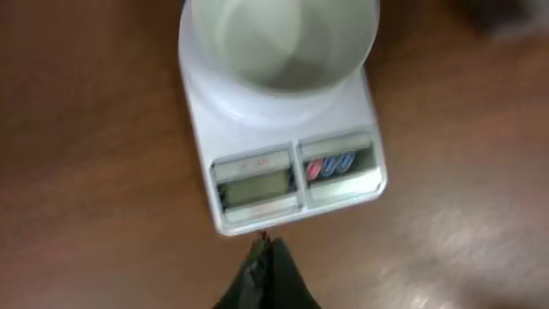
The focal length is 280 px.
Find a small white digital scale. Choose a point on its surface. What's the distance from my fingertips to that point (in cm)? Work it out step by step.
Where the fingertips would meet: at (272, 253), depth ≈ 9.5 cm
Small white digital scale: at (292, 161), depth ≈ 23.6 cm
Forward = object depth − fingertip depth = 23.6 − 9.5 = 14.1 cm
Right of the fingertips ≈ 1.6 cm
Down from the fingertips ≈ -2.8 cm
Straight-line distance = √(forward² + right² + down²) = √(14.1² + 1.6² + (-2.8)²) = 14.5 cm
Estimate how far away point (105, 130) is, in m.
0.239
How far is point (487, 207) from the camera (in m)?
0.277
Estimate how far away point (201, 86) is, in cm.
21.5
